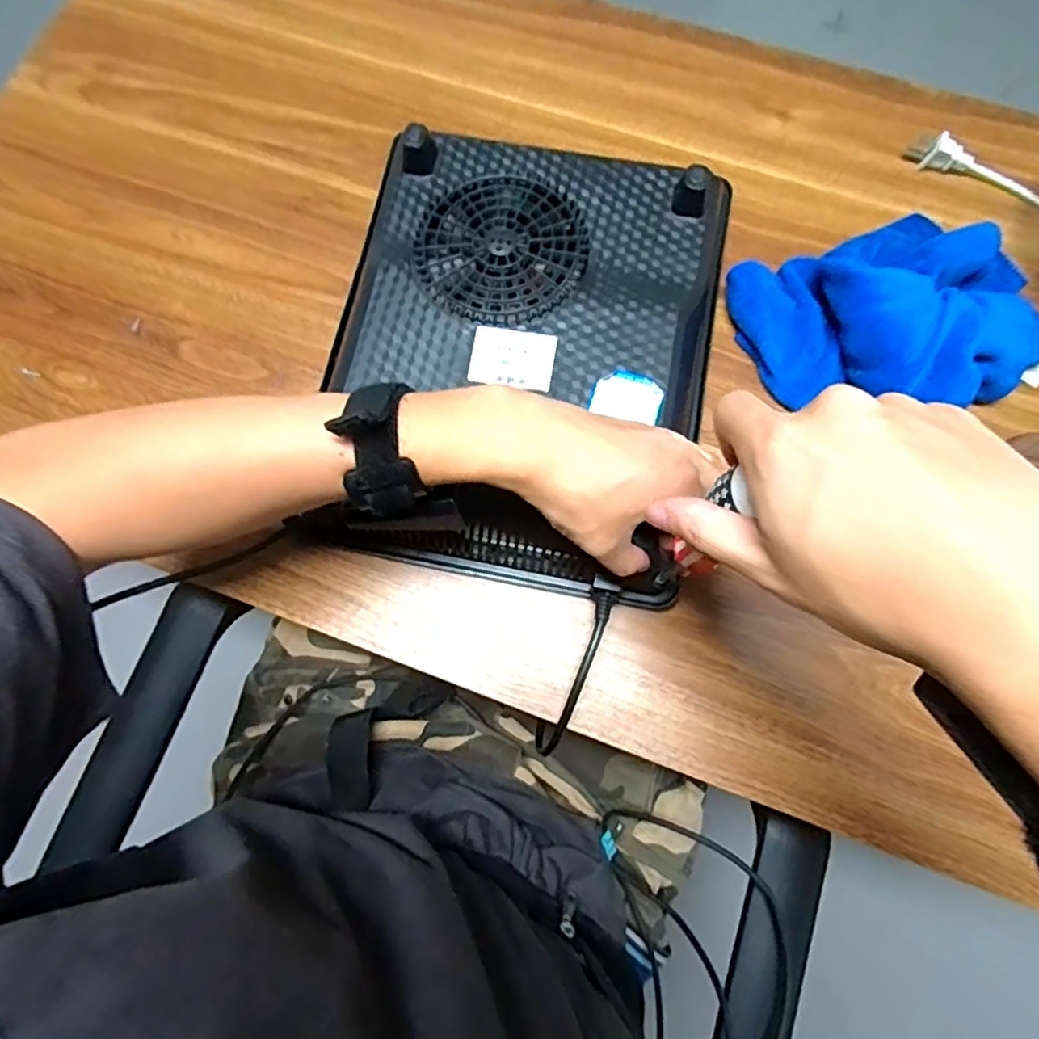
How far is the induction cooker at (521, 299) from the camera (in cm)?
44.9
